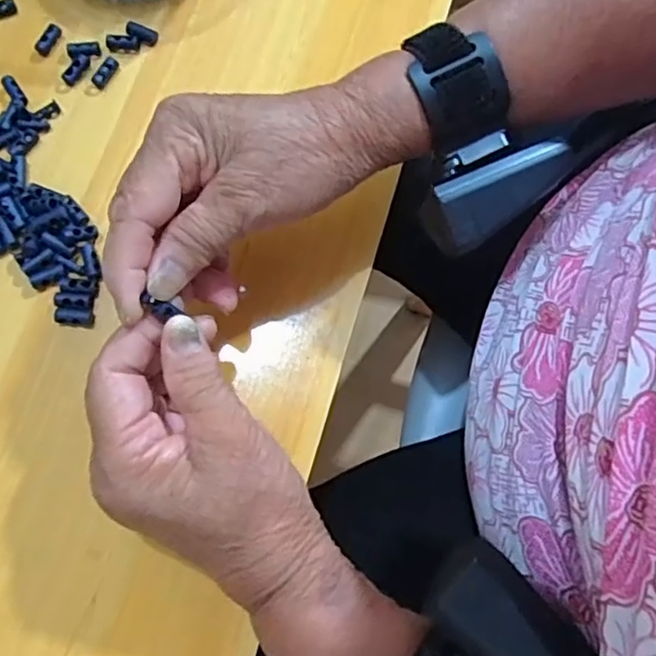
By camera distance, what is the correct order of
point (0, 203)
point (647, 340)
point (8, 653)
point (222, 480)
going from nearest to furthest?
point (647, 340) < point (222, 480) < point (8, 653) < point (0, 203)

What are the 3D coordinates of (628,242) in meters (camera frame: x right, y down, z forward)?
(0.114, -0.033, 0.240)

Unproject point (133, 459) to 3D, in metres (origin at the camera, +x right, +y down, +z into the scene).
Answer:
(-0.074, 0.050, 0.240)

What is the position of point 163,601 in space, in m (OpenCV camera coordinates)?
(-0.077, 0.127, 0.295)

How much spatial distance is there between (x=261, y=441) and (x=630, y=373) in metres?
0.14

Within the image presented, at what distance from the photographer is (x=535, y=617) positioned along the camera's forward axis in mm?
231

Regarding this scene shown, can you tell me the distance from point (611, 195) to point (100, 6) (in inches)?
12.06

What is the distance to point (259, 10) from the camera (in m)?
0.37

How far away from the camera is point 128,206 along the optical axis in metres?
0.24

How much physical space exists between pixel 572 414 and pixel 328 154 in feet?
0.46

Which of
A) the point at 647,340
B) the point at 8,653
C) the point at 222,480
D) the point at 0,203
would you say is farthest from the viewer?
the point at 0,203

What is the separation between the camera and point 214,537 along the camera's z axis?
240 mm

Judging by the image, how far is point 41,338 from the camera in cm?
32.3

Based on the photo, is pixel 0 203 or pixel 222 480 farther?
pixel 0 203

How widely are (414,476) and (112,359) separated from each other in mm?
199

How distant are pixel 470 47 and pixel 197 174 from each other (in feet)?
0.41

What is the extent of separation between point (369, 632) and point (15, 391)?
207mm

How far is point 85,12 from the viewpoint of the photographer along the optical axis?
14.27 inches

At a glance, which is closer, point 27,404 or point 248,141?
point 248,141

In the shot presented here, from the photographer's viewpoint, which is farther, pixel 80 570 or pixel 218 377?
pixel 80 570

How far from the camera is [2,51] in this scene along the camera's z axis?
0.36 m

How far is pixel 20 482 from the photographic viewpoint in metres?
0.30

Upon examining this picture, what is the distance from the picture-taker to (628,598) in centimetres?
19.8
